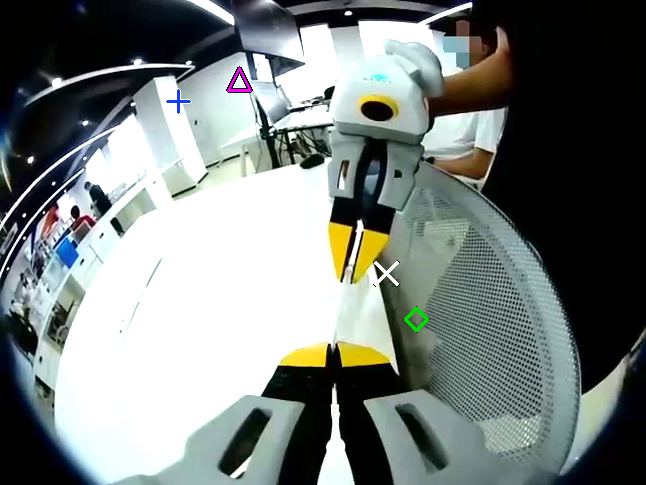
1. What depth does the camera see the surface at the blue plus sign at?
8.9 feet
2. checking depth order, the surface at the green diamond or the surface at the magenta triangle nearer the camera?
the surface at the green diamond
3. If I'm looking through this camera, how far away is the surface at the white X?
1.1 feet
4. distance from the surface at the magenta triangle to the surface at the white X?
15.6 feet
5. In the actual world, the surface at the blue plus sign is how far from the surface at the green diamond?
16.1 feet
